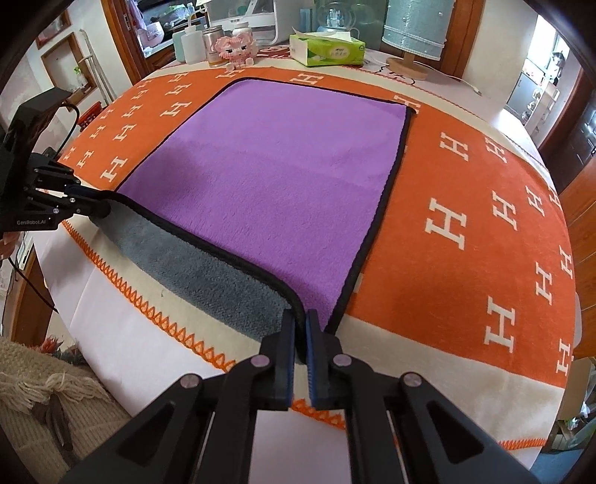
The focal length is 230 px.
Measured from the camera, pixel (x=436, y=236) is 18.1 centimeters away.
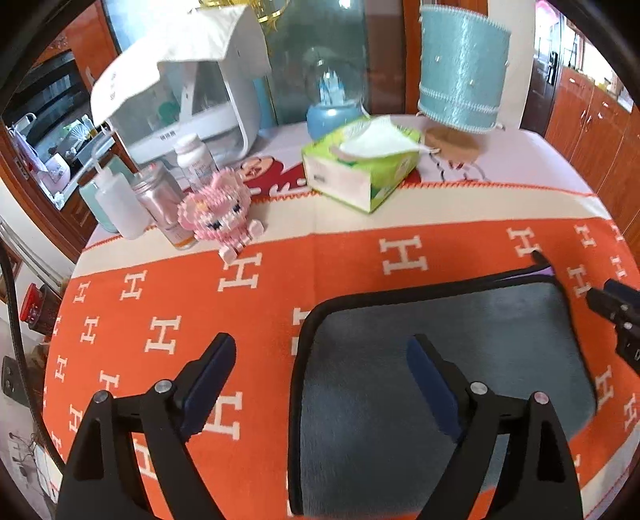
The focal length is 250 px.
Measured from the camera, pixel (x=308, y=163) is 27.6 centimeters away.
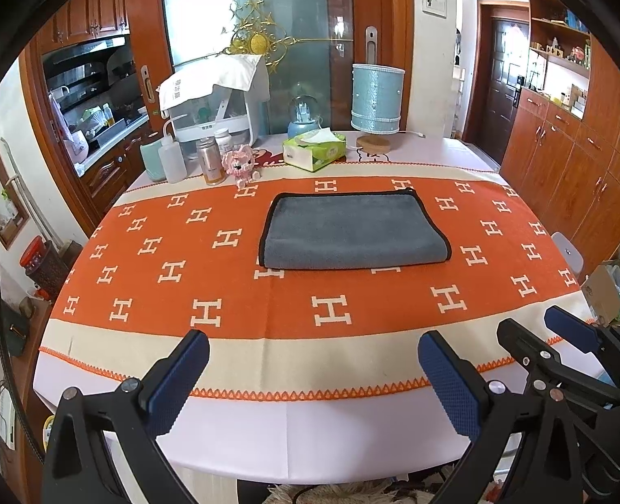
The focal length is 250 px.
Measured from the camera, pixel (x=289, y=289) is 34.7 centimeters away.
